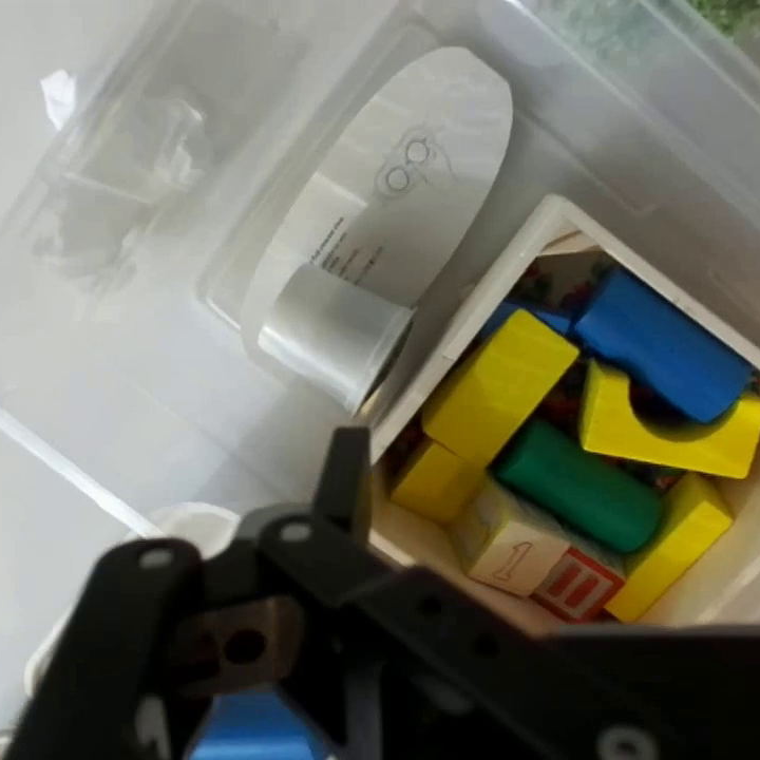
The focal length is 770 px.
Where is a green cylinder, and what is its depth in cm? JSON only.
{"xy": [577, 485], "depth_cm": 29.5}
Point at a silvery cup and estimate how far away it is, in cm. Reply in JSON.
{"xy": [336, 327], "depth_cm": 27.7}
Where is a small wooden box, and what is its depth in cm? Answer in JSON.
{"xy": [478, 305], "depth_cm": 25.2}
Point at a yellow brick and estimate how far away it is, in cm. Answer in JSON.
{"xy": [499, 385], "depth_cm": 28.8}
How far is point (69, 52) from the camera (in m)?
0.305
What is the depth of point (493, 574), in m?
0.290
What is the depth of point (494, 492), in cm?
29.5
